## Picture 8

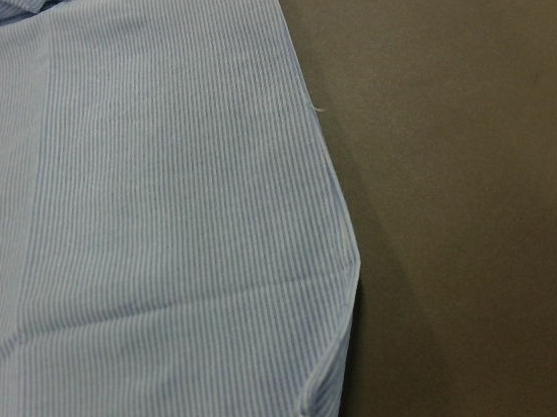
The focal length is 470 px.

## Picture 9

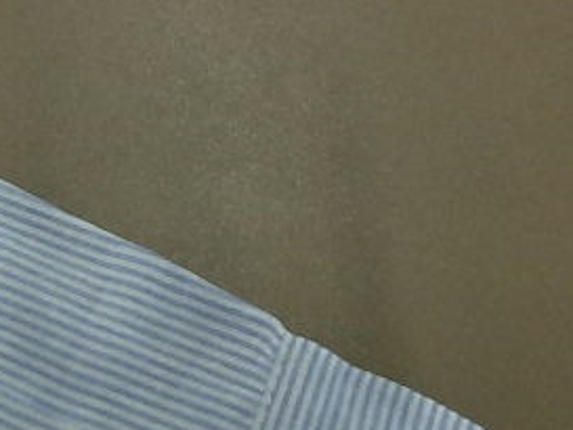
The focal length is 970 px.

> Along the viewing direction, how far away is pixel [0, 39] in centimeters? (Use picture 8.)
I'd say 30.8 cm.
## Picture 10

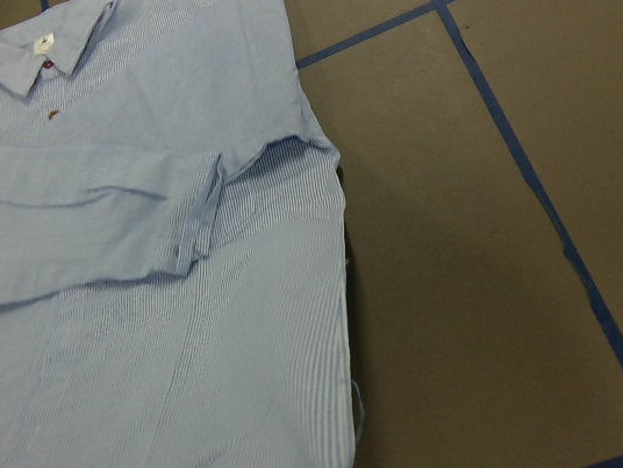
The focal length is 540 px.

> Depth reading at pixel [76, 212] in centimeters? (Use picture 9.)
Pixel [76, 212] sits about 20.6 cm away.
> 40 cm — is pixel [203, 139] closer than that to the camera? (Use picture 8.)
yes
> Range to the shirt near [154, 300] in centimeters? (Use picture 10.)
Looks like 44.4 cm.
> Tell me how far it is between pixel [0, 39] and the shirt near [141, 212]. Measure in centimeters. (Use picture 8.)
It comes to 18.4 cm.
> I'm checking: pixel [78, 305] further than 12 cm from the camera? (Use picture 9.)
yes
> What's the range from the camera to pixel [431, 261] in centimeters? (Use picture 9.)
20.5 cm, roughly.
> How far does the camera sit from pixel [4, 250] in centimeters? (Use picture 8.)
It's 23.9 cm away.
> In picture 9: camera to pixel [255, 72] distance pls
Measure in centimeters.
Depth: 22.3 cm.
